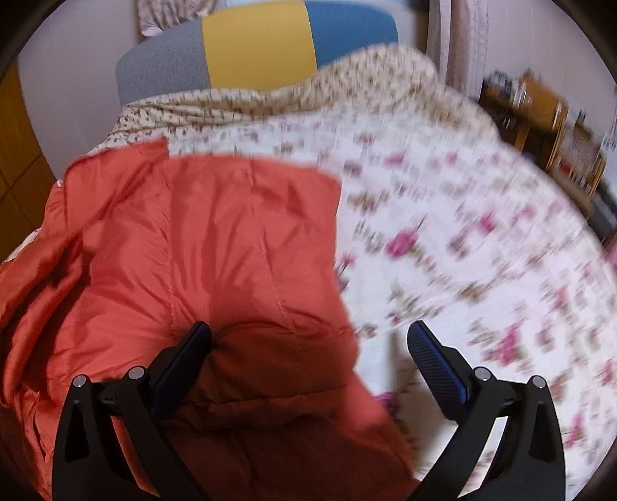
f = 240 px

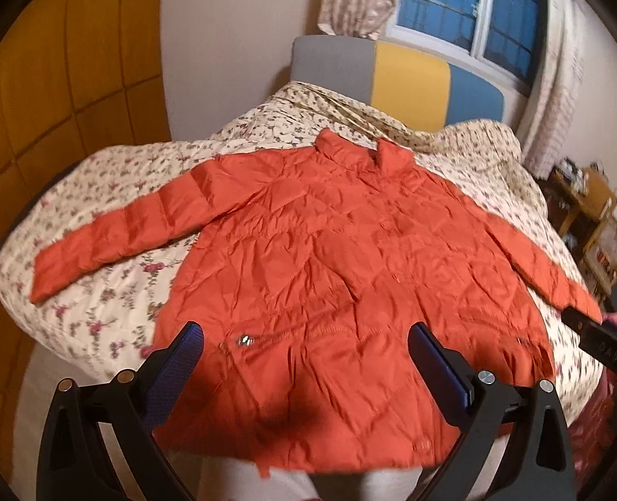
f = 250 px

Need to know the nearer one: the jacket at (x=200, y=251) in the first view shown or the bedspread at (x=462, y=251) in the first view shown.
jacket

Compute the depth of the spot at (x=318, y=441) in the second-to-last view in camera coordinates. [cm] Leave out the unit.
7.0

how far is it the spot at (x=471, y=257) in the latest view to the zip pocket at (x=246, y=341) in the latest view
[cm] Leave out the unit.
34.1

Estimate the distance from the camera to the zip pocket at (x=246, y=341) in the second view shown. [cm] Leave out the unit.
22.5

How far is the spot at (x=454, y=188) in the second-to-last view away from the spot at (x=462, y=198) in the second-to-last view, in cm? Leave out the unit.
1.8

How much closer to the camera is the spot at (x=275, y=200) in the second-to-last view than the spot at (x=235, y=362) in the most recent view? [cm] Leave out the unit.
6.3

